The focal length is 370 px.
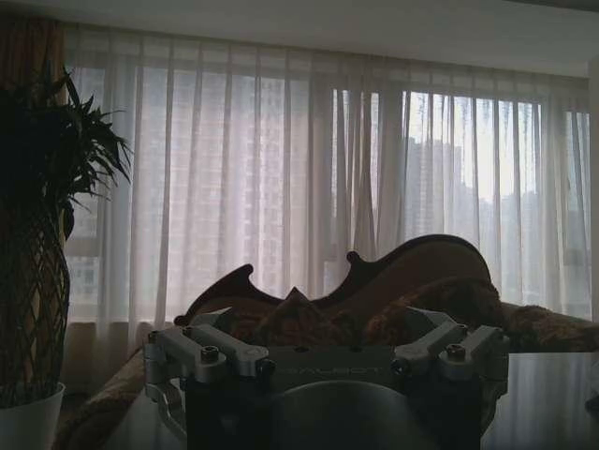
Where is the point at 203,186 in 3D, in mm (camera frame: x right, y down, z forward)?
(-630, -274, 2411)

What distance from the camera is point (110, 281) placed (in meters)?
2.306

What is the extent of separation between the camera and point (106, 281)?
2.301 meters

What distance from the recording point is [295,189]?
250.2 cm

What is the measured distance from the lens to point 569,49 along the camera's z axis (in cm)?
223.0

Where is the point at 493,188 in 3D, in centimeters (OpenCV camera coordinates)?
(144.8, -29.1, 272.5)

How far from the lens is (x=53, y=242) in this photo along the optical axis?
1.612 meters

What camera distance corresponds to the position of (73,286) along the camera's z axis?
7.524 ft

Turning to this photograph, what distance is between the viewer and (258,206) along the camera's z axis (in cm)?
246.1

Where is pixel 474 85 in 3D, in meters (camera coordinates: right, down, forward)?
(1.314, -1.069, 2.748)

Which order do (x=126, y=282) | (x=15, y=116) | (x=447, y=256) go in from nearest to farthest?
(x=15, y=116) → (x=447, y=256) → (x=126, y=282)

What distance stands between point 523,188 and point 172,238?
2.576 m

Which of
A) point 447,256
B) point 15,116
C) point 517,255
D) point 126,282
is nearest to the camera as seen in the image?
point 15,116

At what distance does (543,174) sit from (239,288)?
2.484 metres

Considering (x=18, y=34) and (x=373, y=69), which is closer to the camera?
(x=18, y=34)

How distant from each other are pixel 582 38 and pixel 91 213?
10.262 feet

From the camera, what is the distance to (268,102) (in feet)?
8.191

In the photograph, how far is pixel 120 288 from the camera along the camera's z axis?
231.3 centimetres

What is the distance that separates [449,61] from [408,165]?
743 millimetres

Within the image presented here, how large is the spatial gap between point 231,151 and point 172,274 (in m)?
0.889

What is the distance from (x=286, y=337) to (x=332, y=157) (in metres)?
1.440

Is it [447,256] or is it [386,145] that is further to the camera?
[386,145]
